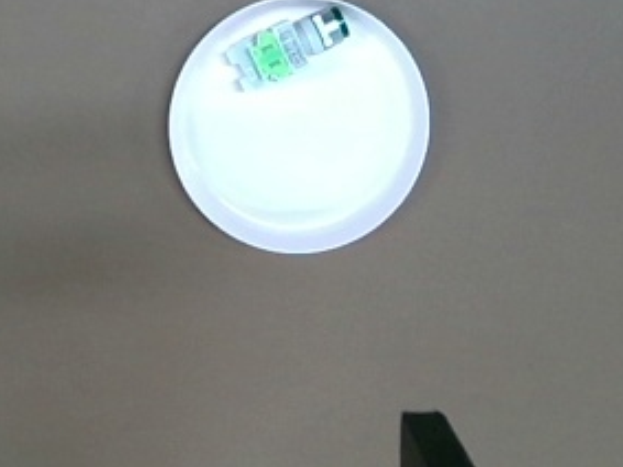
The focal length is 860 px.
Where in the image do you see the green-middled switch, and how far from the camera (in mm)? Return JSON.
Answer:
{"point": [287, 51], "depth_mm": 573}
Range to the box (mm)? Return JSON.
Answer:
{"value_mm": null}
